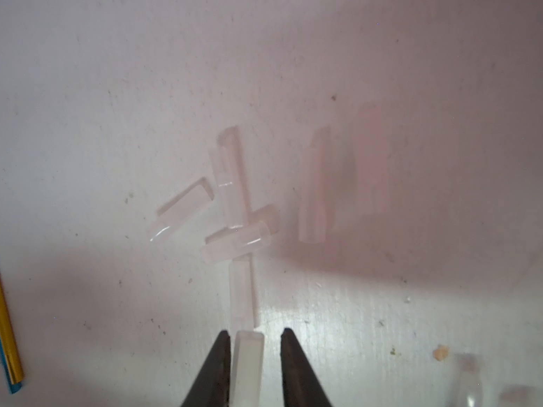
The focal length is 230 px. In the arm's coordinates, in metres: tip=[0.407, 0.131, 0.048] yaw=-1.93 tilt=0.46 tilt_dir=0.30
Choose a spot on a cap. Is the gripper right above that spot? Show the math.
Cap: pixel (247, 365)
Spot straight below the gripper: (279, 298)
Error right in the picture: about -0.020 m
Error up in the picture: about -0.044 m
Picture right, in the arm's axes = (cos(yaw), sin(yaw)) = (cos(-1.93), sin(-1.93)) = (-0.352, -0.936)
Picture up, in the arm's axes = (-sin(yaw), cos(yaw)) = (0.936, -0.352)
Move = error right * picture right + error up * picture up = -0.020 * (-0.352, -0.936) + (-0.044) * (0.936, -0.352) = (-0.034, 0.034) m
Goal = tip + move = (0.407, 0.131) + (-0.034, 0.034) = (0.373, 0.165) m
Distance to move = sqrt((-0.034)^2 + 0.034^2) = 0.048 m
Lined up (within 0.02 m)? 0.048 >= 0.02, so no
